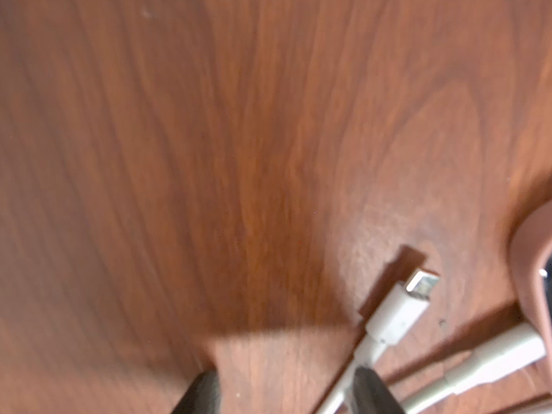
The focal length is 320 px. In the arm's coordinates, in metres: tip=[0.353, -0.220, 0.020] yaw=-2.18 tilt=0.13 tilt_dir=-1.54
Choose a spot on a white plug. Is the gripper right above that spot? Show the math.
White plug: at (505, 350)
Where the gripper would land: (289, 368)
Error right in the image ~ 0.066 m
Error up in the image ~ 0.007 m
Image right, in the arm's axes = (cos(yaw), sin(yaw)) = (cos(-2.18), sin(-2.18)) = (-0.572, -0.820)
Image up, in the arm's axes = (-sin(yaw), cos(yaw)) = (0.820, -0.572)
Move = error right * image right + error up * image up = 0.066 * (-0.572, -0.820) + 0.007 * (0.820, -0.572) = (-0.032, -0.058) m
Goal = tip + move = (0.353, -0.220) + (-0.032, -0.058) = (0.321, -0.278) m
Distance to move = sqrt((-0.032)**2 + (-0.058)**2) = 0.066 m
Lined up (within 0.02 m)? 0.066 >= 0.02, so no
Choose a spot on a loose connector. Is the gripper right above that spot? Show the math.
Loose connector: at (406, 303)
Where the gripper would land: (289, 368)
Error right in the image ~ 0.032 m
Error up in the image ~ 0.025 m
Image right, in the arm's axes = (cos(yaw), sin(yaw)) = (cos(-2.18), sin(-2.18)) = (-0.572, -0.820)
Image up, in the arm's axes = (-sin(yaw), cos(yaw)) = (0.820, -0.572)
Move = error right * image right + error up * image up = 0.032 * (-0.572, -0.820) + 0.025 * (0.820, -0.572) = (0.002, -0.041) m
Goal = tip + move = (0.353, -0.220) + (0.002, -0.041) = (0.355, -0.261) m
Distance to move = sqrt(0.002**2 + (-0.041)**2) = 0.041 m
Lined up (within 0.02 m)? 0.041 >= 0.02, so no
